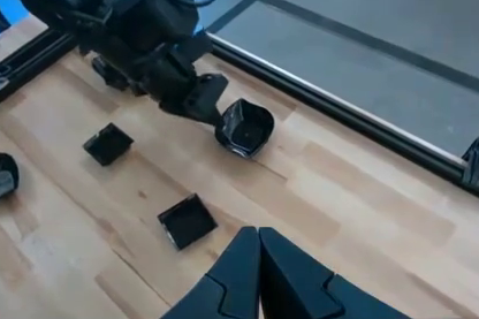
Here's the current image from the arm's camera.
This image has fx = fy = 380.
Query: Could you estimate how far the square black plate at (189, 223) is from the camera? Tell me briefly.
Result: In camera coordinates, the square black plate at (189, 223) has a depth of 51.0 centimeters.
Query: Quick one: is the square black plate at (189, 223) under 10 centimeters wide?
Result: Yes
